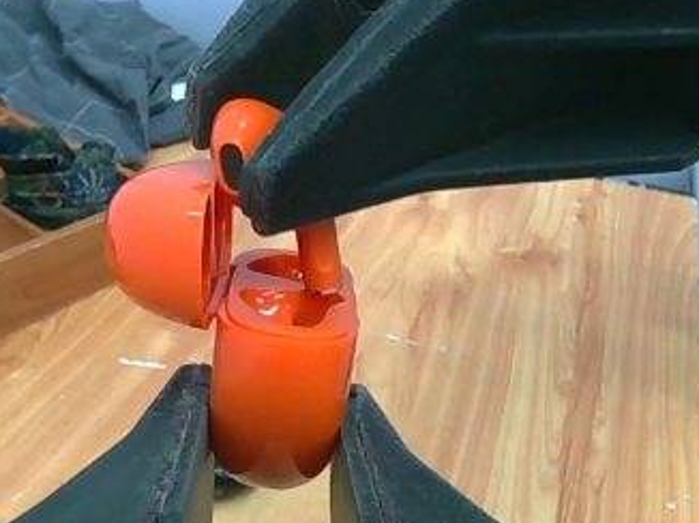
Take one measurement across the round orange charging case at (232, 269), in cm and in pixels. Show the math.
True span ≈ 4.7 cm
Endpoints: (181, 164), (327, 462)
Span in the image = √((327 − 181)² + (462 − 164)²) = 332 px
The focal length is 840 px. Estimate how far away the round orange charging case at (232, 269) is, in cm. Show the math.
Depth = focal length × true span / span in the image = 840 × 4.7 / 332 = 11.9 cm
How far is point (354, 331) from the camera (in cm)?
11.6
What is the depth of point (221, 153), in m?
0.11
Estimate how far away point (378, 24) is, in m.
0.10
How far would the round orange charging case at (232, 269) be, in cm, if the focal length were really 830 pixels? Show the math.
Depth = focal length × true span / span in the image = 830 × 4.7 / 332 = 11.8 cm
